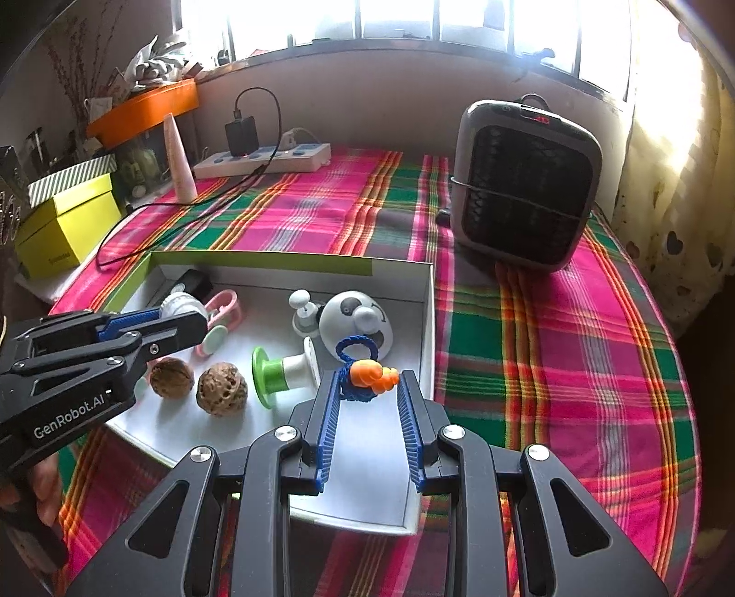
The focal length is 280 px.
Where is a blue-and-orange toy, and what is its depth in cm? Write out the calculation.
Position in the image: (363, 378)
Edge pixels: (364, 335), (371, 400)
Size in the image = sqrt((371 - 364)^2 + (400 - 335)^2) = 65 px
Real size ≈ 2.8 cm
Distance from the camera = focal length * real size / size in the image = 280 * 2.8 / 65 = 12.1 cm
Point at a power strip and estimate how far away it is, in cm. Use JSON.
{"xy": [307, 156], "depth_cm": 35.8}
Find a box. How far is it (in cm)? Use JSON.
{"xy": [371, 494], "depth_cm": 11.3}
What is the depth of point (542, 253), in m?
0.192
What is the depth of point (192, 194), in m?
0.342
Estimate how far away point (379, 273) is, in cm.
17.7
